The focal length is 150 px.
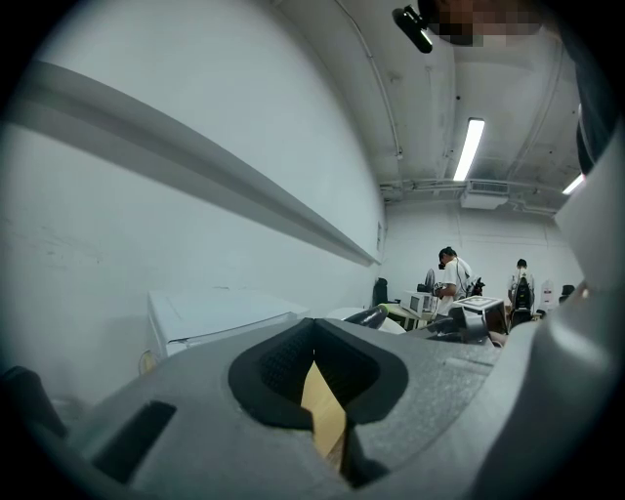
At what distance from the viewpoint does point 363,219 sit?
177.6 cm

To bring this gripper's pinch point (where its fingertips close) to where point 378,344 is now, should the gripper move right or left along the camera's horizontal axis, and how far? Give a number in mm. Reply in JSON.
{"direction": "right", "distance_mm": 26}

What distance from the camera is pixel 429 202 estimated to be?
287.0 cm

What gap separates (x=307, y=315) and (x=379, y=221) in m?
2.623

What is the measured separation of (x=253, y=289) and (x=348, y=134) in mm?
1670

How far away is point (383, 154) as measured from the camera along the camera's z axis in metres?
2.039

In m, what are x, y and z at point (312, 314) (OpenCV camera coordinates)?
(-0.005, 0.577, 1.190)

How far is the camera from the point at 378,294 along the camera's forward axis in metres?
2.955

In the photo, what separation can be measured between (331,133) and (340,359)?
4.471 feet

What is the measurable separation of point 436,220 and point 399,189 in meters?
1.115

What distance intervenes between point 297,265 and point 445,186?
3.310 m

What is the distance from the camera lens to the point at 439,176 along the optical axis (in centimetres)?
214.8

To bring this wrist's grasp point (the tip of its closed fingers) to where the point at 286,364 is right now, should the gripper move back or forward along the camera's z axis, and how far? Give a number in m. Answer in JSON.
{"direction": "back", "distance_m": 0.038}

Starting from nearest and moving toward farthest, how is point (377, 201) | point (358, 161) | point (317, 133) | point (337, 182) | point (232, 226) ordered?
point (232, 226), point (317, 133), point (337, 182), point (358, 161), point (377, 201)

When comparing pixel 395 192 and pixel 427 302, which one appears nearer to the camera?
pixel 427 302

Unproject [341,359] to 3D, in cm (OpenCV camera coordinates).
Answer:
(1.6, 6.6, 7.3)

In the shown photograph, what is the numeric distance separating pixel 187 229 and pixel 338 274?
4.533ft

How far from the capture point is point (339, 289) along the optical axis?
5.290ft

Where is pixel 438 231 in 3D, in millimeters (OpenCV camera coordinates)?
(2785, -343, 2695)

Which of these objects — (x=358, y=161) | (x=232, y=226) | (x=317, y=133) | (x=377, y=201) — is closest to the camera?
(x=232, y=226)

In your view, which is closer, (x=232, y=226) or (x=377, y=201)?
(x=232, y=226)

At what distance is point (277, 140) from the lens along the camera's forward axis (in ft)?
1.917

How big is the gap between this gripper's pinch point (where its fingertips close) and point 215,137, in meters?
0.582

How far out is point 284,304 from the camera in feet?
1.781

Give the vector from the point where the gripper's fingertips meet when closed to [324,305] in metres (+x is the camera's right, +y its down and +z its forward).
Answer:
(0.098, 0.501, 1.244)

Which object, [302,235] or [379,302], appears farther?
[379,302]

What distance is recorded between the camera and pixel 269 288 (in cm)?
79.8
